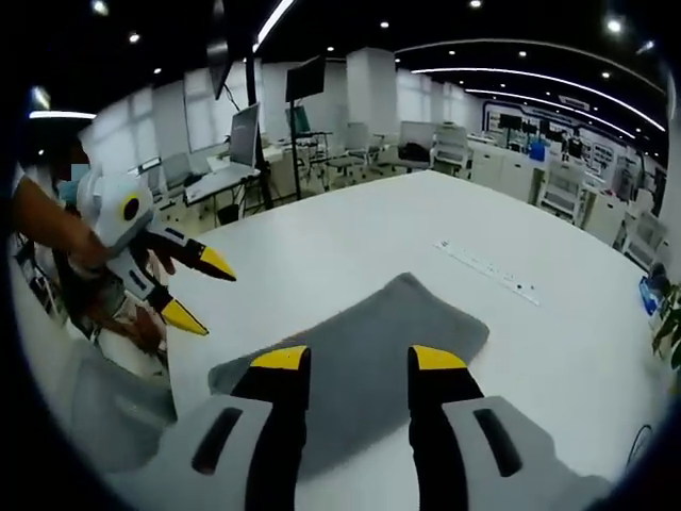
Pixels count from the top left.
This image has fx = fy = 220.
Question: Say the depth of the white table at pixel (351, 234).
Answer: Roughly 54.8 cm from the viewpoint.

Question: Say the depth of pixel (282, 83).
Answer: Roughly 354.7 cm from the viewpoint.

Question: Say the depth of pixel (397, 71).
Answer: Roughly 393.5 cm from the viewpoint.

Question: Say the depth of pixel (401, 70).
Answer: Roughly 392.9 cm from the viewpoint.

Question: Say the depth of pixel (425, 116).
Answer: Roughly 482.0 cm from the viewpoint.

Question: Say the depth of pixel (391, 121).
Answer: Roughly 406.0 cm from the viewpoint.

